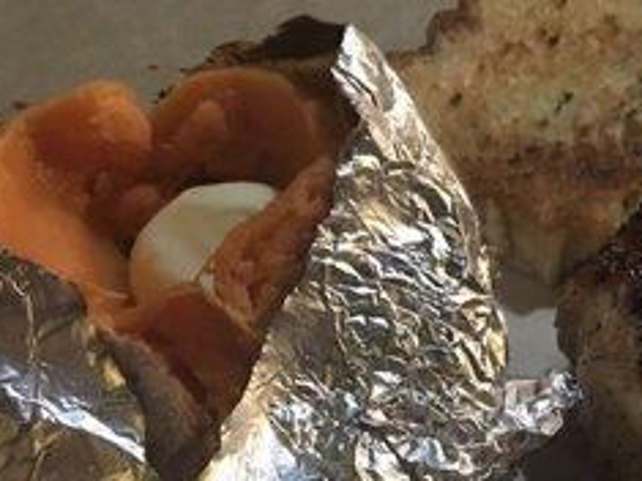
<question>Measure how far the baked sweet potato at pixel (61,187) and the toasted bread crust at pixel (577,94) are from each other. Give it in inches. Round it.</question>
<answer>7 inches</answer>
<question>Give me the range from the camera to the toasted bread crust at pixel (577,94). Give it in inches. Round it.</question>
<answer>24 inches</answer>
<question>Tell me the distance from the camera to the baked sweet potato at pixel (61,187). Give it in inches. Round it.</question>
<answer>19 inches</answer>
